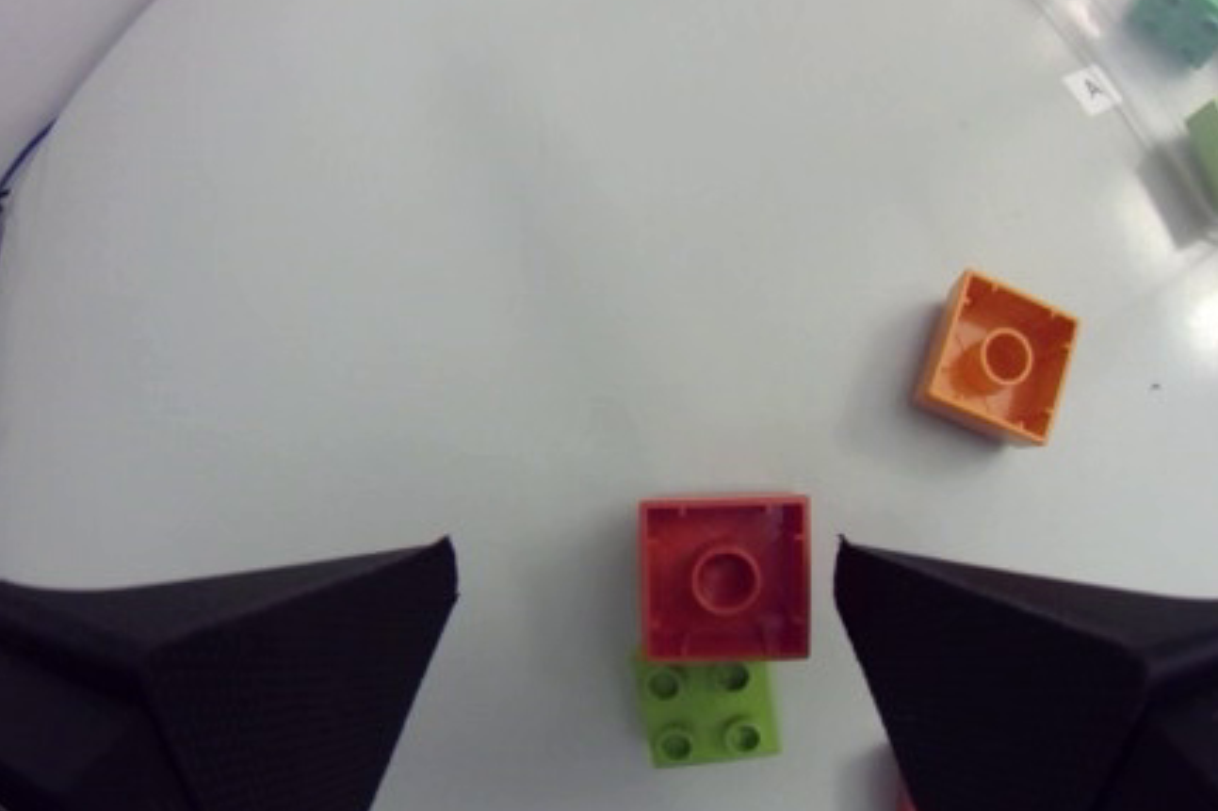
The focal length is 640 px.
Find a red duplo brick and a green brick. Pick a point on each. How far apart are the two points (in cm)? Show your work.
Red duplo brick: at (722, 543), depth: about 11.7 cm
Green brick: at (705, 699), depth: about 13.5 cm
Gap in the image plane: about 4.2 cm
Depth gap = 13.5 - 11.7 = 1.8 cm
Distance = sqrt(gap in the image plane^2 + depth gap^2) = sqrt(4.2^2 + 1.8^2) = 4.6 cm
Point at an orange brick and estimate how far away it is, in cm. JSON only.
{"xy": [998, 354], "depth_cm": 13.1}
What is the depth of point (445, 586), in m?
0.104
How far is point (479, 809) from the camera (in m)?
0.163
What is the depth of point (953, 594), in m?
0.071
